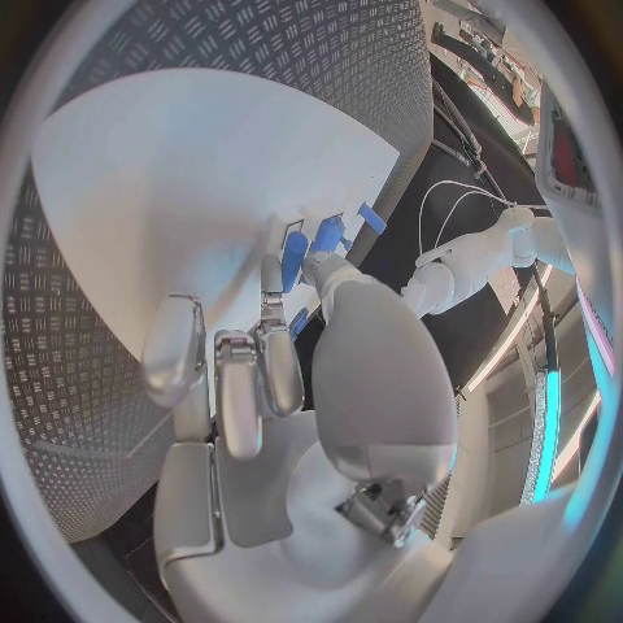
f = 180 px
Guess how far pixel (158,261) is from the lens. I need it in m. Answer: 0.06 m.
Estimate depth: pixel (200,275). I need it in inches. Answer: 4 in.
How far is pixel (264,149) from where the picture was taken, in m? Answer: 0.07 m.
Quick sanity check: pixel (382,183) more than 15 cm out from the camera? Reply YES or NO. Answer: YES.
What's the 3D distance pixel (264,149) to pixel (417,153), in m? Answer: 0.50 m.
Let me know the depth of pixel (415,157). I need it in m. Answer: 0.36 m.
